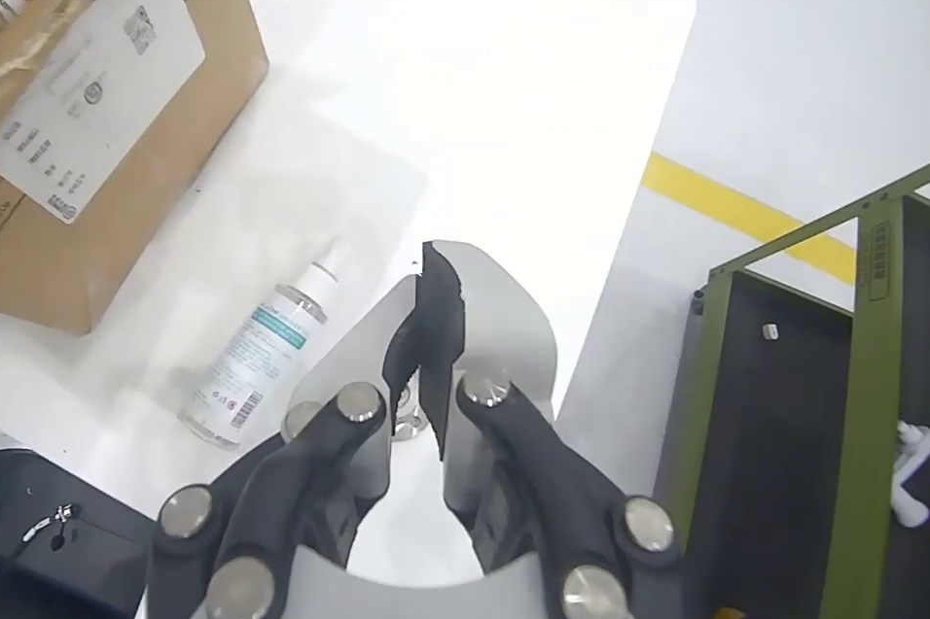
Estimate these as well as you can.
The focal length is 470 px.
the small spray bottle at (257, 359) real width (inches)	1.4
the small spray bottle at (257, 359) size along longest axis (inches)	5.4
the small spray bottle at (257, 359) camera distance (inches)	10.3
